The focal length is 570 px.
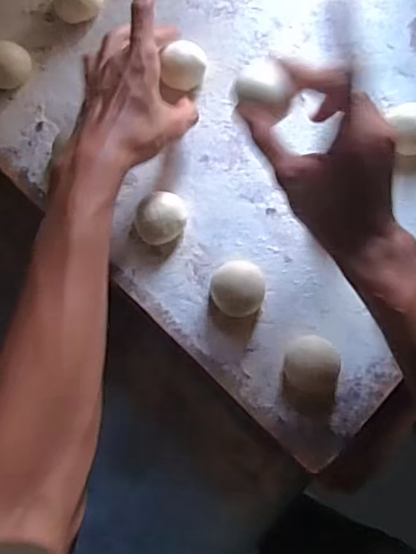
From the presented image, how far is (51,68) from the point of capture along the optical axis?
1.683 feet

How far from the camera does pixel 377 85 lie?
0.503 m

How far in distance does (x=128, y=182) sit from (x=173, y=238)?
0.215 ft

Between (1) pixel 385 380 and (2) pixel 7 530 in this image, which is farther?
(1) pixel 385 380

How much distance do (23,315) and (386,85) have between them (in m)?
0.366

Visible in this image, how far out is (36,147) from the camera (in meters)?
0.502

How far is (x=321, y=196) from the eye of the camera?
0.371 meters

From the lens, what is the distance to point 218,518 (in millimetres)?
603

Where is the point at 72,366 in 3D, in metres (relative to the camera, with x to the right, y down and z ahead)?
(-0.085, 0.055, 0.366)

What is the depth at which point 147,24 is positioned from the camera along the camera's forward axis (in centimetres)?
42.2

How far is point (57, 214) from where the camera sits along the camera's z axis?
1.277 feet

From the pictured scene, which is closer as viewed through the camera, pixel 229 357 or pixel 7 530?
pixel 7 530

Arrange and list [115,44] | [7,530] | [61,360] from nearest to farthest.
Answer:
[7,530]
[61,360]
[115,44]

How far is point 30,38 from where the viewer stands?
1.705 feet

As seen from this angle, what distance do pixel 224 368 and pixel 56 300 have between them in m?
0.166

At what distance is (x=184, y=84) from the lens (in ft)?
1.614

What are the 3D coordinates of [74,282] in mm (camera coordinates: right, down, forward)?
(-88, 2, 376)

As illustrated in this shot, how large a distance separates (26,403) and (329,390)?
0.237 m

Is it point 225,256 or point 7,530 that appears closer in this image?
point 7,530

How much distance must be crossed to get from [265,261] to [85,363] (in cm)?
18.6

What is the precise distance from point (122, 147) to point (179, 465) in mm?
346

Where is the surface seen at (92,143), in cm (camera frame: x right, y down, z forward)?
(-8.4, -9.8, 40.5)

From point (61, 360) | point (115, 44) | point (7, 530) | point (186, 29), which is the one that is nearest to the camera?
point (7, 530)
